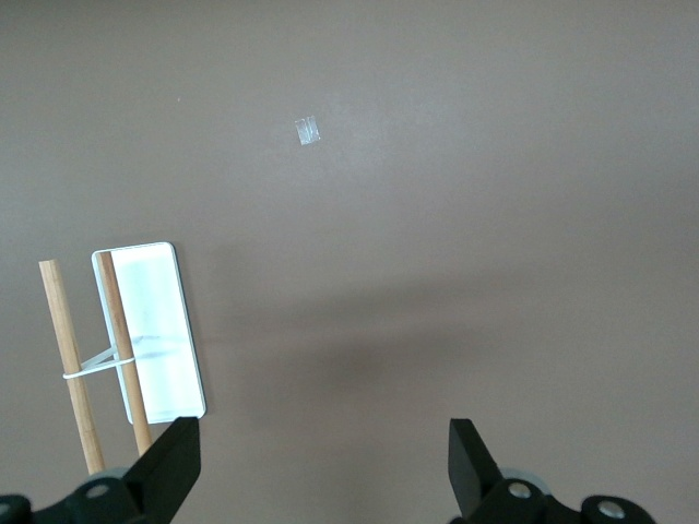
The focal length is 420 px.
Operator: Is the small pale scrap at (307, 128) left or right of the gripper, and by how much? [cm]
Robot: left: 4.6
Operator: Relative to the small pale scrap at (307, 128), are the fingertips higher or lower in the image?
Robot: lower
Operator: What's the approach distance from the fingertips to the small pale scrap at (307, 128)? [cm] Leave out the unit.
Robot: 37.1
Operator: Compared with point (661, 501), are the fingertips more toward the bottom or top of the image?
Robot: top
